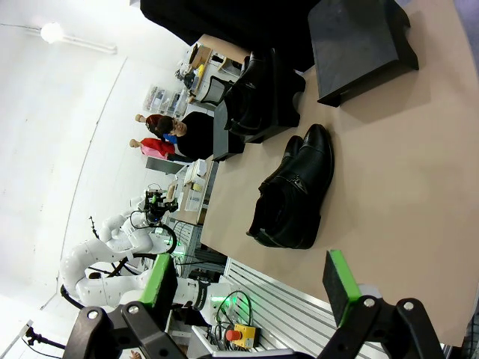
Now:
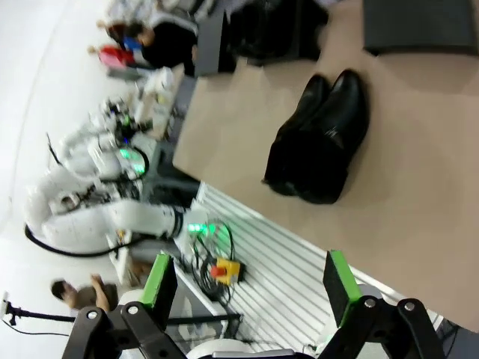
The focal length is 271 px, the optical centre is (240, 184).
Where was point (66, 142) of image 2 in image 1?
[108, 224]
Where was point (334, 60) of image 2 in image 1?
[308, 121]
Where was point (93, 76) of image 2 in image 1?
[136, 169]
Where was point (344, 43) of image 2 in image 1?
[316, 103]
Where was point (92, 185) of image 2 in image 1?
[125, 258]
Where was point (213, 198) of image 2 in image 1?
[236, 272]
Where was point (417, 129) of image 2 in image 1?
[373, 159]
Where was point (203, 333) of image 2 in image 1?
out of view
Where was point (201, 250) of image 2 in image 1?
[224, 320]
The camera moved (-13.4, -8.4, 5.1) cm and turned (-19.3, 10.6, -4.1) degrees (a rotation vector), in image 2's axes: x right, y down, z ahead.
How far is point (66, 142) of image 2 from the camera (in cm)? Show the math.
In image 1: (108, 224)
Lens distortion: too large to triangulate
Depth by eye ≈ 172.7 cm
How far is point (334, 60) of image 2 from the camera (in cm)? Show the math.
In image 1: (308, 121)
Lens distortion: too large to triangulate
Depth by eye ≈ 53.9 cm
